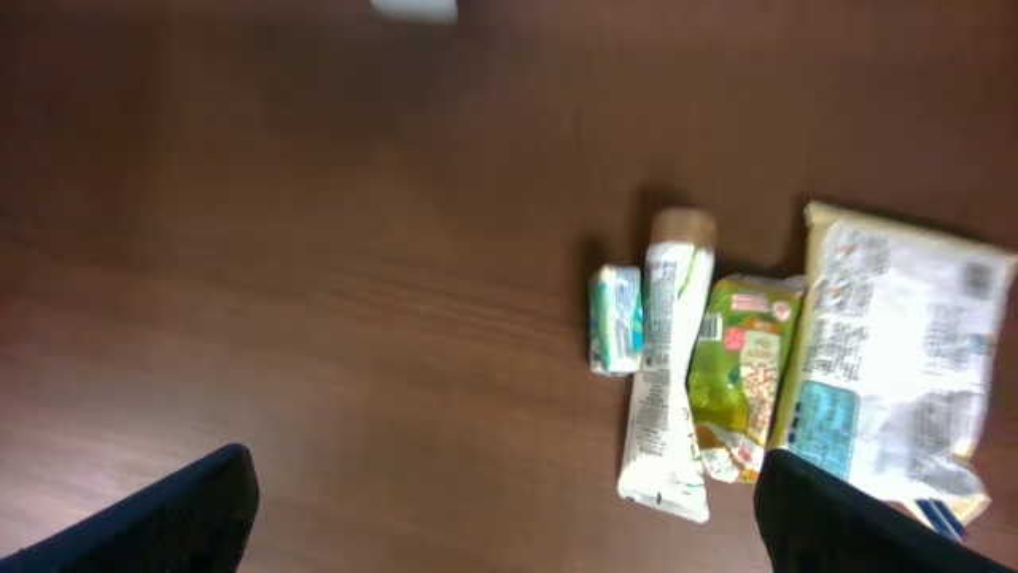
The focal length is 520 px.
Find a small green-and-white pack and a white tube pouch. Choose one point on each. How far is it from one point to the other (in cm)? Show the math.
Small green-and-white pack: pixel (616, 320), depth ≈ 36.6 cm
White tube pouch: pixel (672, 382), depth ≈ 35.3 cm
Gap across the image ≈ 5.5 cm
Depth gap = 36.6 - 35.3 = 1.3 cm
Straight-line distance = √(gap across the image² + depth gap²) = √(5.5² + 1.3²) = 5.7 cm
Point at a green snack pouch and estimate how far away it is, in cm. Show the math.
Location: (746, 358)
Edge pixels: (710, 472), (762, 277)
Span in the image = √((762 - 710)² + (472 - 277)²) = 202 px
Actual span ≈ 14.3 cm
Distance from the camera = focal length · actual span / span in the image = 520 · 14.3 / 202 = 36.8 cm
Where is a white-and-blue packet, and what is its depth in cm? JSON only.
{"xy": [891, 358], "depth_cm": 33.2}
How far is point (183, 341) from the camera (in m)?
0.475
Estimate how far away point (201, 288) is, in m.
0.481
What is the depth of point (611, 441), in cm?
40.1
